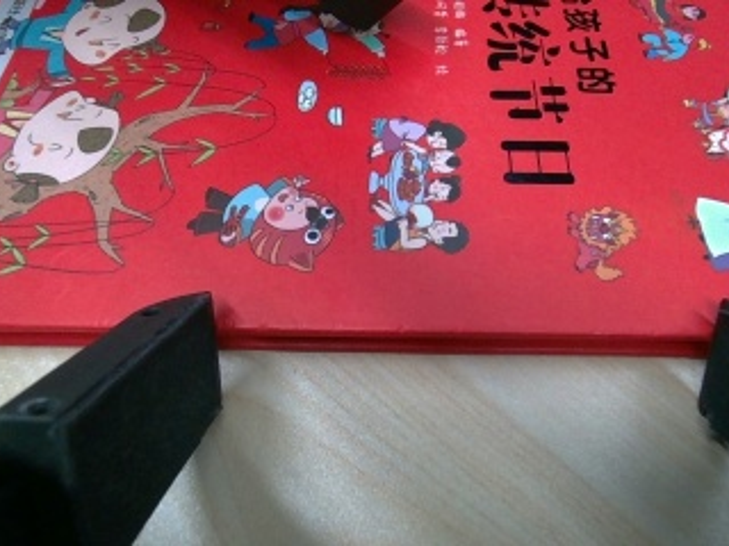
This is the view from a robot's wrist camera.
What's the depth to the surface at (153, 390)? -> 6.6 cm
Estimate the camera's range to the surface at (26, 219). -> 10.1 cm
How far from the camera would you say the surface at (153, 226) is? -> 9.8 cm
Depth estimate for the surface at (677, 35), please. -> 11.3 cm
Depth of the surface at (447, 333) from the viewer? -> 8.4 cm
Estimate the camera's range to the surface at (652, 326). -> 8.1 cm
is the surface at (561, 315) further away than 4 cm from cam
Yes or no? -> yes
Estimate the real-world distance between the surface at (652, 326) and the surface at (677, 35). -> 7.9 cm
